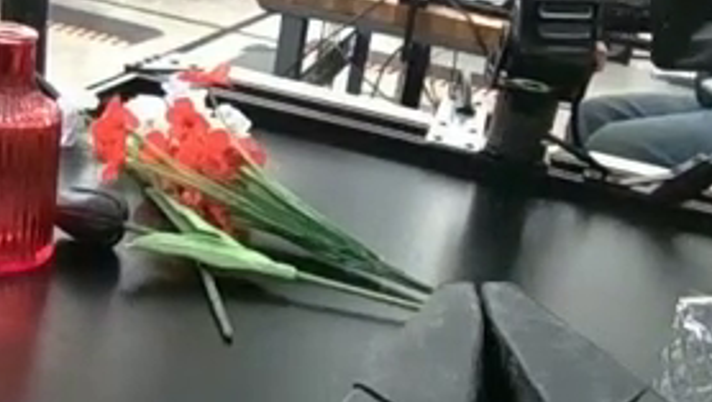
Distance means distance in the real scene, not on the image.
The straight-line distance between the spot at (39, 329) and the spot at (160, 201) is 11.1 centimetres.
The distance between the lens and the spot at (249, 326) is 45.2 centimetres.
The estimated depth of the spot at (423, 211) from the camera is 64.4 centimetres.
The picture puts the spot at (85, 24) at a depth of 442.0 centimetres.
In this photo, of the spot at (172, 385) and the spot at (160, 201), the one closer to the camera is the spot at (172, 385).
